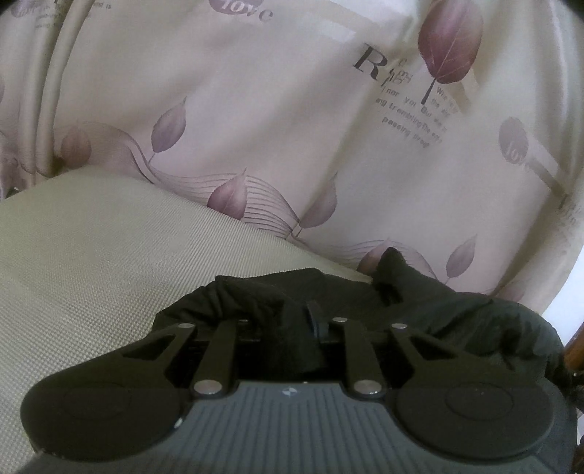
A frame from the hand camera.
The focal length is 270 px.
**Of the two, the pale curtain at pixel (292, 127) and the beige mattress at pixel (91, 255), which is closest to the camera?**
The beige mattress.

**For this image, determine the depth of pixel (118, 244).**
24.6 centimetres.

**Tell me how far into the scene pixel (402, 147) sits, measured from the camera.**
31.8 centimetres.

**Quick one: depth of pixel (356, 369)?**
6.7 centimetres.

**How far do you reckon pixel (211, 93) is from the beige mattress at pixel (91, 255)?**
25.7 centimetres.

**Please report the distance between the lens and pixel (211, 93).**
32.1 centimetres.

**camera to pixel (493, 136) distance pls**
30.4 centimetres.

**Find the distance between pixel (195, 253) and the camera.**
29.1 centimetres.

